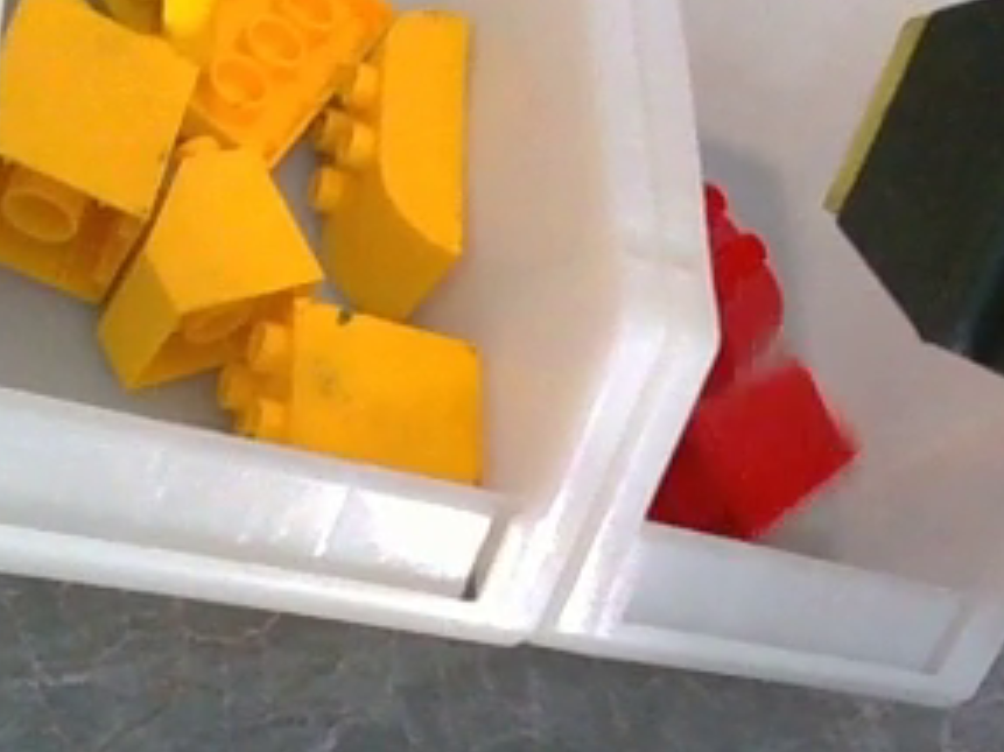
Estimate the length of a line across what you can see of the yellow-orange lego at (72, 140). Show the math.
Actual span ≈ 4.8 cm
Opposite edges: (26, 274), (114, 23)
Span in the image = √((114 - 26)² + (274 - 23)²) = 266 px
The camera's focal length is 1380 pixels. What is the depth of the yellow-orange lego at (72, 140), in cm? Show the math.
Distance from the camera = focal length · actual span / span in the image = 1380 · 4.8 / 266 = 24.9 cm
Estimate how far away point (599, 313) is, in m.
0.24
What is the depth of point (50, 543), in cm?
20.9
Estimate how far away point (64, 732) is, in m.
0.23
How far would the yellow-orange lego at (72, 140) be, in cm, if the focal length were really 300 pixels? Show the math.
Distance from the camera = focal length · actual span / span in the image = 300 · 4.8 / 266 = 5.4 cm
